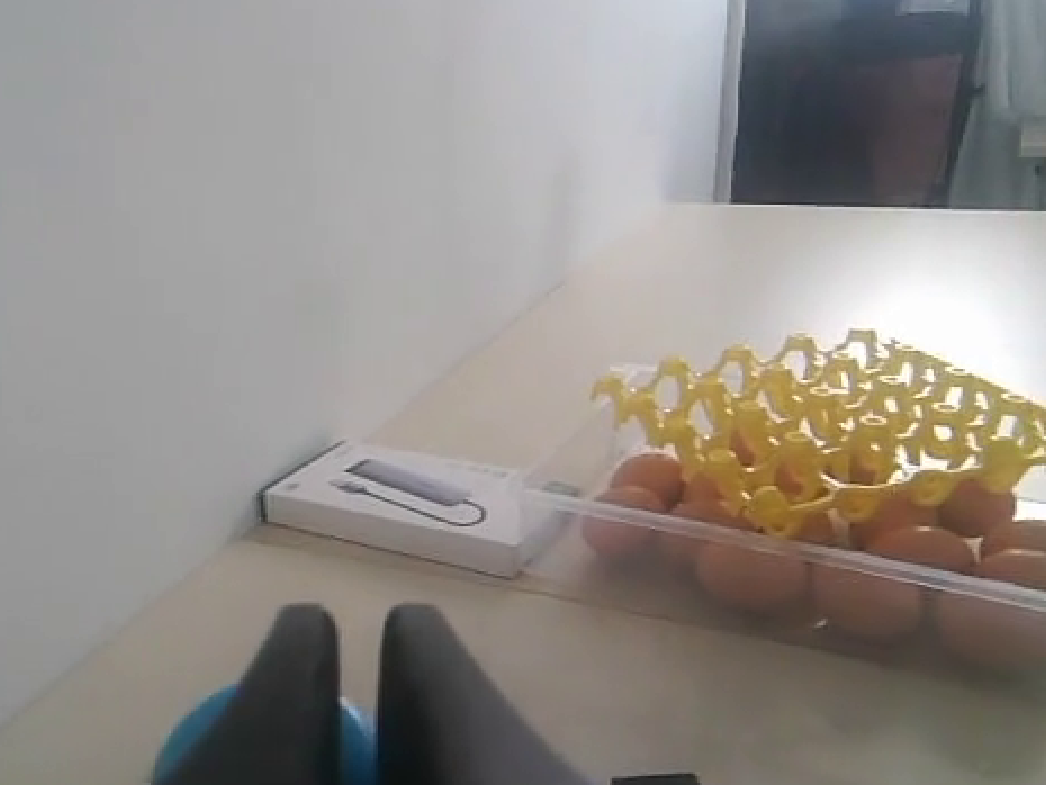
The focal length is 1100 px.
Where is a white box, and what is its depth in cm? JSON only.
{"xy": [448, 511], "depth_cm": 62.7}
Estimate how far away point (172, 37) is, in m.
0.516
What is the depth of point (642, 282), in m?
1.088
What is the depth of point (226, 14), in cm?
54.8
